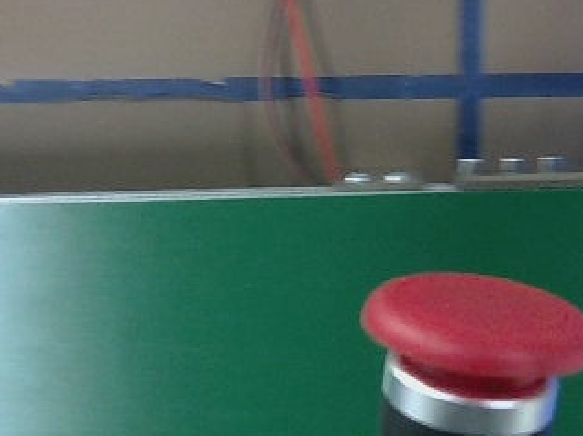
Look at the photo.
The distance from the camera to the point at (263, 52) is 368 millimetres.
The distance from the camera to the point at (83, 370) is 319 millimetres.
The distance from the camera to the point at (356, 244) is 304 millimetres.
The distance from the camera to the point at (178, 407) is 318 millimetres.
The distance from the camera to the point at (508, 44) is 359 millimetres.
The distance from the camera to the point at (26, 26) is 375 millimetres.
